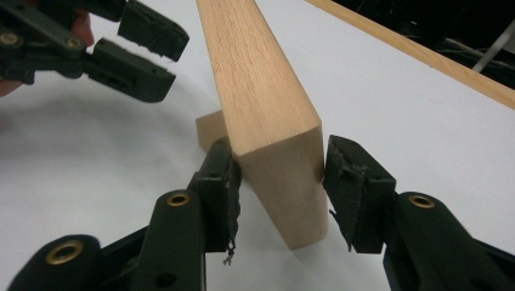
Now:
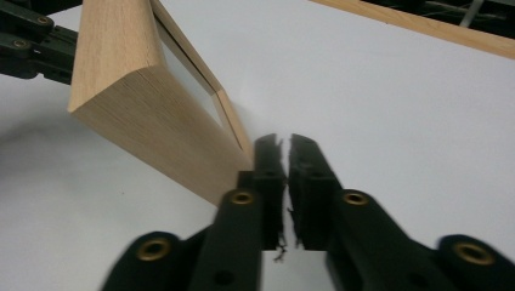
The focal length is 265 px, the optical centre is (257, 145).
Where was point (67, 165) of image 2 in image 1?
[114, 160]
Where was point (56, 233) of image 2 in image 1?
[103, 233]
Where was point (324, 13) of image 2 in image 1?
[371, 44]
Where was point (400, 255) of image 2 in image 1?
on the gripper
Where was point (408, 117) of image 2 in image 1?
[450, 170]
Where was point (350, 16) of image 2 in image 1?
[395, 52]
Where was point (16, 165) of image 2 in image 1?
[62, 151]
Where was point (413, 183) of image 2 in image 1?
hidden
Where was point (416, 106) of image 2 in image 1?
[457, 159]
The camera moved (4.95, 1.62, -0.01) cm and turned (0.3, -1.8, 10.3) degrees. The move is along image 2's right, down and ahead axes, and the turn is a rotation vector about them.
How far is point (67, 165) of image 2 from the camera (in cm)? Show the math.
Same point in image 1: (114, 160)
Lens distortion: small
Without the rotation = (114, 160) rotated by (-0.3, 1.8, -10.3) degrees = (129, 185)
Shift in x = 129 - 67 = 62 px
Pixels from centre = 129 - 257 = -128 px
Depth = (focal length · move right - pixels from centre · move ahead) / shift = (265 · 4.95 - (-128) · (-0.01)) / 62 = (1311.75 - 1.28) / 62 = 1310.47 / 62 = 21.1 cm
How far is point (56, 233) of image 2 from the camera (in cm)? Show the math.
Same point in image 1: (103, 233)
Lens distortion: small
Without the rotation = (103, 233) rotated by (-0.3, 1.8, -10.3) degrees = (132, 258)
Shift in x = 132 - 56 = 76 px
Pixels from centre = 132 - 257 = -125 px
Depth = (focal length · move right - pixels from centre · move ahead) / shift = (265 · 4.95 - (-125) · (-0.01)) / 76 = (1311.75 - 1.25) / 76 = 1310.5 / 76 = 17.2 cm
